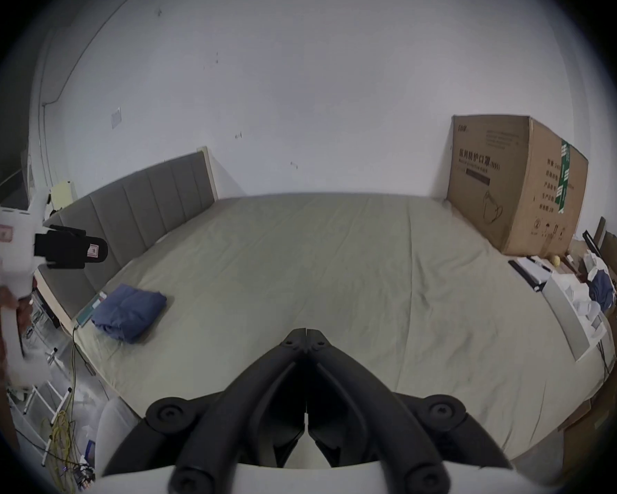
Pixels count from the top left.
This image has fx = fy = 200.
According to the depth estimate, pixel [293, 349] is 8.4 cm from the camera.
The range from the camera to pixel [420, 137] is 85.4 cm.
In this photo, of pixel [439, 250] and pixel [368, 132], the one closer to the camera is pixel [439, 250].
